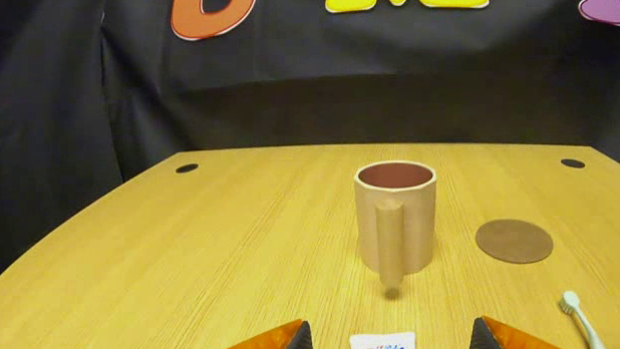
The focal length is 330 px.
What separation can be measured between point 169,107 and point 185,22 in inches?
9.89

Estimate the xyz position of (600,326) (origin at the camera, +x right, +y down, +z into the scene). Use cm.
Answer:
(22.2, 13.8, 14.7)

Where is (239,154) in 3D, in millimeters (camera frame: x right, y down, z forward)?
(-165, -52, 729)

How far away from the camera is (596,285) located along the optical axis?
0.625 feet

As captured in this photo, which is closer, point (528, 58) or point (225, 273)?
point (225, 273)

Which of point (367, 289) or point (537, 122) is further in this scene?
point (537, 122)

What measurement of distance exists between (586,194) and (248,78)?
28.26 inches

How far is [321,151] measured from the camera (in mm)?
674

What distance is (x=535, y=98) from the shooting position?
0.555m

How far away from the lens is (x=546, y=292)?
8.11 inches

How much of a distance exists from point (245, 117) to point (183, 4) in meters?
0.402

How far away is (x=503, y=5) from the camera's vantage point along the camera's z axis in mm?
486

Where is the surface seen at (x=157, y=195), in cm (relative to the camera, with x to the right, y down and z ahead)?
(-29.0, 3.6, 55.2)

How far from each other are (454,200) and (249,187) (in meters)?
0.326

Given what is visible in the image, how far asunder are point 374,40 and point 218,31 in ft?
1.224

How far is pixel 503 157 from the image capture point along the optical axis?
0.532 metres

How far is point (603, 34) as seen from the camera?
428 mm

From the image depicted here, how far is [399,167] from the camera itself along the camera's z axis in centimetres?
30.2

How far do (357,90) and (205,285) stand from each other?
523mm

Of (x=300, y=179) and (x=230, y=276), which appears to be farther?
(x=300, y=179)

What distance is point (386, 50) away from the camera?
60.0 cm

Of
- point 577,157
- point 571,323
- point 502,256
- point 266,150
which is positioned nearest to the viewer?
point 571,323

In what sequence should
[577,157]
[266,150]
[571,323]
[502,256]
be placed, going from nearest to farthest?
[571,323] < [502,256] < [577,157] < [266,150]
